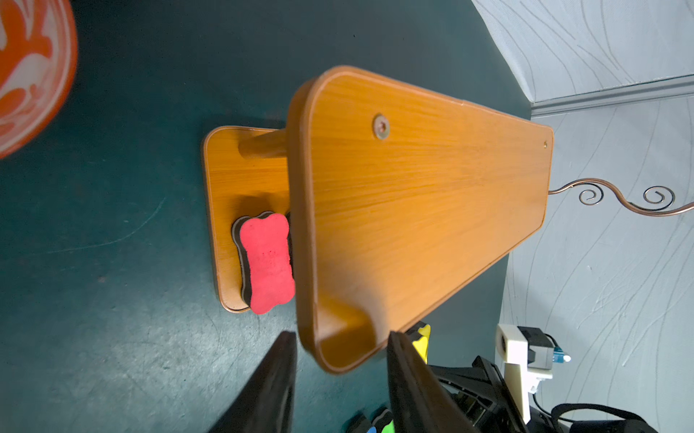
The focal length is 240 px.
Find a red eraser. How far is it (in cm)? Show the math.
Position in the image: (261, 233)
Opposite edges: (258, 216), (272, 307)
Size in the image = sqrt((272 - 258)**2 + (307 - 216)**2) = 92 px
True size ~ 6.8 cm
Depth = focal length * true size / size in the image = 240 * 6.8 / 92 = 17.7 cm
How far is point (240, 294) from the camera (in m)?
0.196
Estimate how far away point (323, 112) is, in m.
0.067
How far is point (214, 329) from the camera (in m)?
0.191
